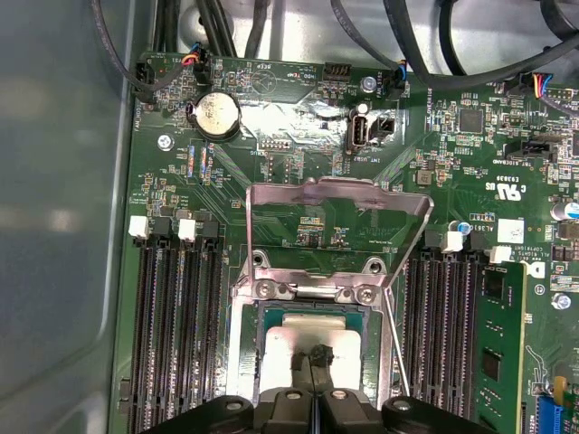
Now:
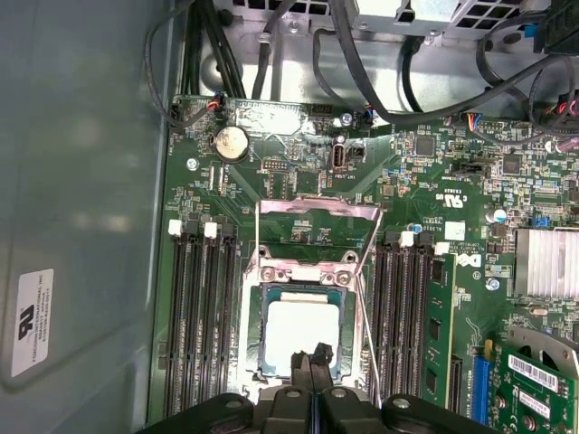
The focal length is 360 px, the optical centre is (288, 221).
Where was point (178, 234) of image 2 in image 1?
[143, 235]
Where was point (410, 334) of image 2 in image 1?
[454, 368]
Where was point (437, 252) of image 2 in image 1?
[494, 260]
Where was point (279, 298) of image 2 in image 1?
[280, 322]
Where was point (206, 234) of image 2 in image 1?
[181, 235]
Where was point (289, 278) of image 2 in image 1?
[294, 295]
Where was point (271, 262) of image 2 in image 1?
[270, 273]
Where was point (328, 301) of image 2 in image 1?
[346, 325]
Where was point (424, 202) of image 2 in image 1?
[471, 193]
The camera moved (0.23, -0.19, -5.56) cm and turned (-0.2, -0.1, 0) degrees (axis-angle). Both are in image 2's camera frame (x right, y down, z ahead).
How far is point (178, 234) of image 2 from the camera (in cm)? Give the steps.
In image 1: (143, 235)
Lens distortion: small
Corrected for the turn = (143, 235) rotated by (0.2, 0.1, 0) degrees = (144, 234)
Parallax in x = 144 - 178 = -34 px
Pixels from centre = 144 - 288 = -144 px
Depth = (focal length * move right - pixels from centre * move ahead) / parallax = (360 * 0.23 - (-144) * (-5.56)) / (-34) = (82.8 - 800.64) / (-34) = -717.84 / (-34) = 21.1 cm
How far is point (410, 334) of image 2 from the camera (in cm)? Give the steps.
In image 1: (454, 368)
Lens distortion: small
Corrected for the turn = (454, 368) rotated by (0.2, 0.1, 0) degrees = (455, 367)
Parallax in x = 455 - 410 = 45 px
Pixels from centre = 455 - 288 = 167 px
Depth = (focal length * move right - pixels from centre * move ahead) / parallax = (360 * 0.23 - 167 * (-5.56)) / 45 = (82.8 - (-928.52)) / 45 = 1011.32 / 45 = 22.5 cm
